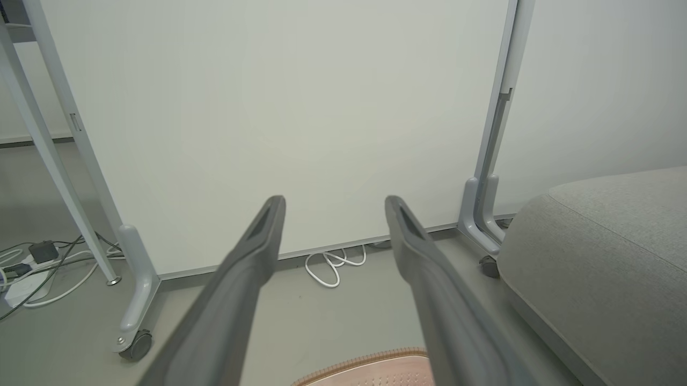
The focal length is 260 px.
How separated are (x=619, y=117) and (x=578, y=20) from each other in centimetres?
42.1

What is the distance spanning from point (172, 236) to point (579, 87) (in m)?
1.233

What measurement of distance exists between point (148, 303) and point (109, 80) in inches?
20.48

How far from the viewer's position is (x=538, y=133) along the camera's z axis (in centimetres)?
80.3

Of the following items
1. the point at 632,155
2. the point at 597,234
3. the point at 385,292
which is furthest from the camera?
the point at 632,155

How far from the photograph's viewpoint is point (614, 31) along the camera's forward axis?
0.705 metres

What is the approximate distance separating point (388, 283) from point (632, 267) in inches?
20.48

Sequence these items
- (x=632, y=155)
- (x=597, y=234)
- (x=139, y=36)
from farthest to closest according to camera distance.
(x=632, y=155)
(x=139, y=36)
(x=597, y=234)

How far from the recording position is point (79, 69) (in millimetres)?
473

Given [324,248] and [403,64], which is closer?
[403,64]

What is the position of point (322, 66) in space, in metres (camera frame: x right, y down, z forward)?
(-0.045, -0.262, 0.577)

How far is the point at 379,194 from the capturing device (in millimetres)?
757

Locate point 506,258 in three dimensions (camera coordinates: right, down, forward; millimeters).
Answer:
(379, 172, 599)

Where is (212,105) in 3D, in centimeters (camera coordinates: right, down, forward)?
(-28.2, -17.0, 55.8)

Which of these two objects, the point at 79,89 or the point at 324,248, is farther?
the point at 324,248

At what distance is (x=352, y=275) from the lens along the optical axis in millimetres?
791

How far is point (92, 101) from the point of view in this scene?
50.0cm

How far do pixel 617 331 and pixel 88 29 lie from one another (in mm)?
1025

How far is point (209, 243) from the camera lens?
2.279ft

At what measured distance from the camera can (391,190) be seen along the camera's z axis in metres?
0.762

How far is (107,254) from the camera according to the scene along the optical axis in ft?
2.884

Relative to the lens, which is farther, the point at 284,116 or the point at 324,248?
the point at 324,248

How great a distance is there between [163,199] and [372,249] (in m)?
0.624
